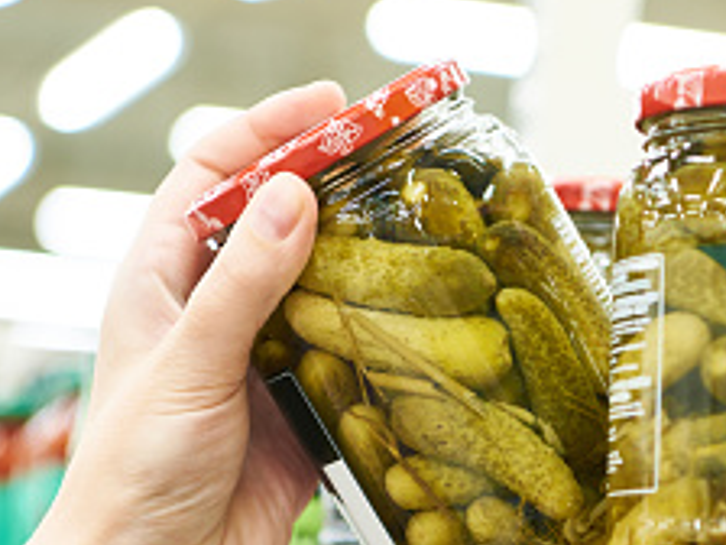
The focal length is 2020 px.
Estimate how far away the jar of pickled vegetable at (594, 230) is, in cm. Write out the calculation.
Endpoints: (604, 177), (605, 276)
Actual size ≈ 5.8 cm
Size in the image = √((605 - 604)² + (276 - 177)²) = 99 px
Distance from the camera = focal length × actual size / size in the image = 2020 × 5.8 / 99 = 118.3 cm
